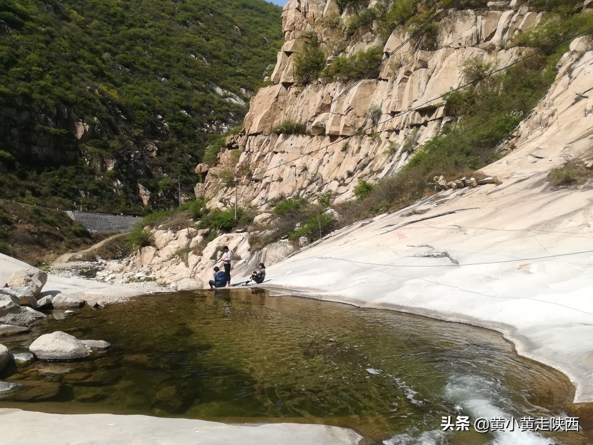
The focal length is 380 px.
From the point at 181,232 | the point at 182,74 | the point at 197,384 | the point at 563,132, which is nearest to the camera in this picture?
the point at 197,384

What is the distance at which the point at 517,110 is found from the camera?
17312 mm

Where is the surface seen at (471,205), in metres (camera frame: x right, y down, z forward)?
(5.54, -0.55, 12.19)

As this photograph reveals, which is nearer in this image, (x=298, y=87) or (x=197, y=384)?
(x=197, y=384)

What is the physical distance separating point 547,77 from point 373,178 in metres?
9.64

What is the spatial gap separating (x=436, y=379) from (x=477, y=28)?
23.6 meters

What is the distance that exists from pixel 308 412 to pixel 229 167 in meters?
37.4

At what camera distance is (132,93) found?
6353 centimetres

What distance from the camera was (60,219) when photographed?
4094cm

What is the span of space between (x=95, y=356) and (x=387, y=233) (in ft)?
31.3

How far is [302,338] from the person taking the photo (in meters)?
7.09

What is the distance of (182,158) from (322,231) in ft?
156

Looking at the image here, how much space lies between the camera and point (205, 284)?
18.0m

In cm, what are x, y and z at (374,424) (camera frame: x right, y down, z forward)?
(81, 211, 401)

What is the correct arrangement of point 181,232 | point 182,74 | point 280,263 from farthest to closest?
1. point 182,74
2. point 181,232
3. point 280,263

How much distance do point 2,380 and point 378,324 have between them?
236 inches

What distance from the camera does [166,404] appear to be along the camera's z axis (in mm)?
4645

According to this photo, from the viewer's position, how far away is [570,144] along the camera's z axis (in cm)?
1245

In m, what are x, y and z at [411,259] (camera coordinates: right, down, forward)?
(3.07, 0.98, 10.27)

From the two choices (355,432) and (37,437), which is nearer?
(37,437)

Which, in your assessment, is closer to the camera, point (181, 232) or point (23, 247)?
point (181, 232)

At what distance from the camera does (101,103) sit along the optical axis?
5697cm

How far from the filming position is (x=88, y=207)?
4759 cm
